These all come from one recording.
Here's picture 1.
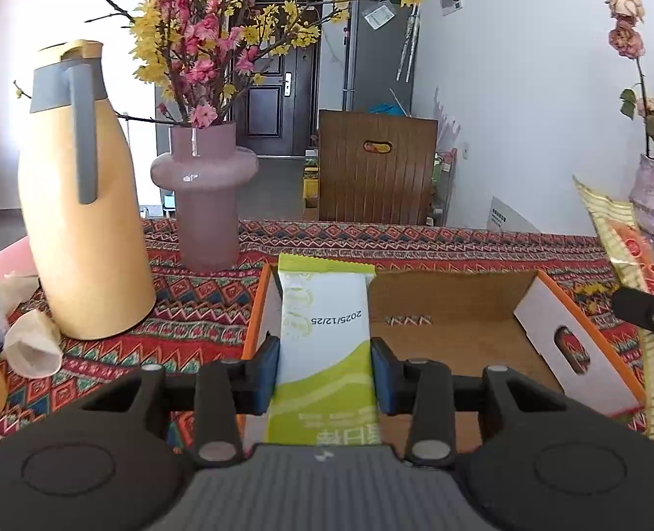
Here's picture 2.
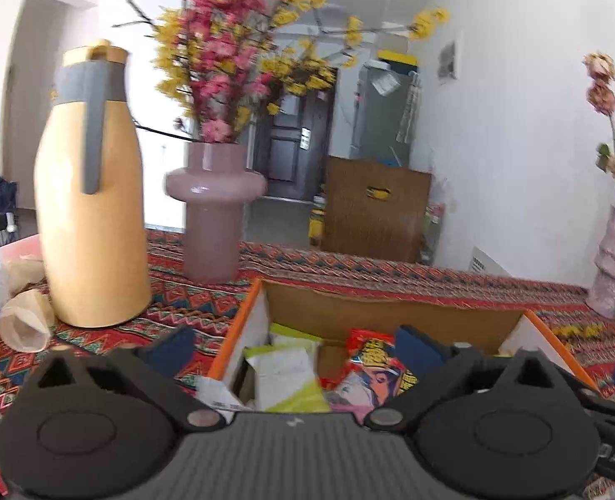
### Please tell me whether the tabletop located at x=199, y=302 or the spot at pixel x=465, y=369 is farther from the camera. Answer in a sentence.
Of the tabletop located at x=199, y=302 and the spot at pixel x=465, y=369, the one sitting further away is the tabletop located at x=199, y=302.

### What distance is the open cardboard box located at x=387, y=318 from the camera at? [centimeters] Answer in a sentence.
Looking through the camera, the open cardboard box located at x=387, y=318 is about 31.9 cm away.

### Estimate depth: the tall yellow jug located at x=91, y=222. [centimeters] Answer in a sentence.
Along the camera's viewing axis, the tall yellow jug located at x=91, y=222 is 24.8 cm out.

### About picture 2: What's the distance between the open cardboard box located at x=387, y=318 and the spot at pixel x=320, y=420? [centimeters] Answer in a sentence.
Taking depth into account, the open cardboard box located at x=387, y=318 and the spot at pixel x=320, y=420 are 27.7 cm apart.

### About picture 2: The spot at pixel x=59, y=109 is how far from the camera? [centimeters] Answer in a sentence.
Relative to the camera, the spot at pixel x=59, y=109 sits at a depth of 21.5 cm.

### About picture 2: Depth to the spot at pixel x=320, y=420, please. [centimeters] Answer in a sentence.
The spot at pixel x=320, y=420 appears at a camera distance of 5.8 cm.

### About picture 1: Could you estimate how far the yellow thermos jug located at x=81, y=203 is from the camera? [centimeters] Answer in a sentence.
The image puts the yellow thermos jug located at x=81, y=203 at a depth of 27.0 cm.

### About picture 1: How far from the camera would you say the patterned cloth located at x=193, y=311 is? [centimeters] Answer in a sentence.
From where the picture was taken, the patterned cloth located at x=193, y=311 is about 40.3 cm away.

